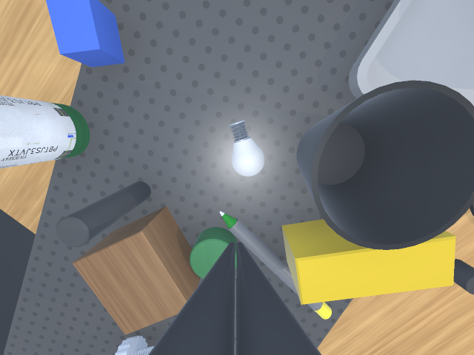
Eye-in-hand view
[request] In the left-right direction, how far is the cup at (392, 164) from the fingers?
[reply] Just about 10.9 centimeters to the right.
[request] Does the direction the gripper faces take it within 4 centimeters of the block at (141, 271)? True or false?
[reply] false
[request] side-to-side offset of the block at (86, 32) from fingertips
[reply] 9.6 centimeters to the left or so.
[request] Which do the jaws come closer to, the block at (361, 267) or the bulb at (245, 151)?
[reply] The nearer one: the bulb.
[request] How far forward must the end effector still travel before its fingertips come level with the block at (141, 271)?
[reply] 3.6 centimeters from the fingertips.
